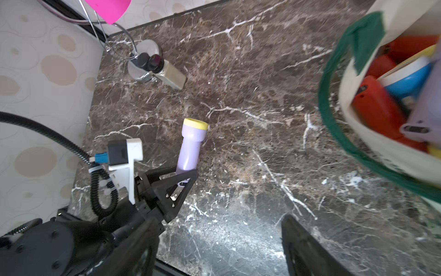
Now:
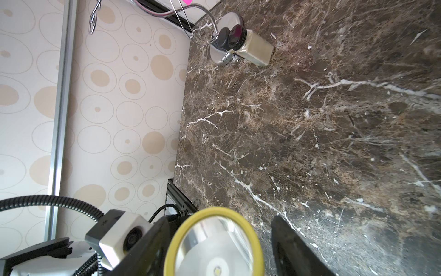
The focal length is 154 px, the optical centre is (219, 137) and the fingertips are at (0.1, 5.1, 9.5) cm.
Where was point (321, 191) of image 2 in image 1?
[218, 180]
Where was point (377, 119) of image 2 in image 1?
[243, 130]
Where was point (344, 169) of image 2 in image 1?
[229, 162]
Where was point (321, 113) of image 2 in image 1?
[216, 127]
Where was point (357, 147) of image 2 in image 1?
[235, 147]
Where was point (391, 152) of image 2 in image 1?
[249, 149]
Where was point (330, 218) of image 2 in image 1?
[223, 197]
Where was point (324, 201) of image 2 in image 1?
[219, 187]
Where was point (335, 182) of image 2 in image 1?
[225, 172]
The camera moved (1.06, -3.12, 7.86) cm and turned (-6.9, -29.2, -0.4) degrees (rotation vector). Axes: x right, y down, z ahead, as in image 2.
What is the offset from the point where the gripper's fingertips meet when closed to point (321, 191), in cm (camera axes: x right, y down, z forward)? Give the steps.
Same point in image 1: (218, 180)
Lens distortion: small
Without the rotation = (218, 180) rotated by (6.9, 29.2, 0.4) degrees = (302, 165)
Shift in y = 165 - 191 = -26 px
Pixels from centre = 165 - 137 = 28 px
Depth = (focal length * move down - pixels from centre * move ahead) / shift = (154 * (-3.12) - 28 * 7.86) / (-26) = (-480.48 - 220.08) / (-26) = -700.56 / (-26) = 26.9 cm
Right of the camera ~ 17.7 cm
Down from the camera ~ 8.9 cm
From the fingertips = (right, down, depth) - fingertips = (17.7, 8.9, 26.9) - (0.1, 5.1, 9.5) = (17.6, 3.8, 17.4) cm
Would closing now pinch that exact spot? no
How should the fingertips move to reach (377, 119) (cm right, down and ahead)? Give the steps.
Same point in image 1: (243, 130)
Lens distortion: small
Without the rotation = (243, 130) rotated by (6.9, 29.2, 0.4) degrees = (341, 107)
Shift in x = 341 - 377 = -36 px
Pixels from centre = 341 - 219 = 122 px
Depth = (focal length * move right - pixels from centre * move ahead) / shift = (154 * 1.06 - 122 * 7.86) / (-36) = (163.24 - 958.92) / (-36) = -795.68 / (-36) = 22.1 cm
Right of the camera ~ 22.7 cm
Down from the camera ~ -2.4 cm
From the fingertips = (right, down, depth) - fingertips = (22.7, -2.4, 22.1) - (0.1, 5.1, 9.5) = (22.6, -7.5, 12.6) cm
Would closing now pinch that exact spot? no
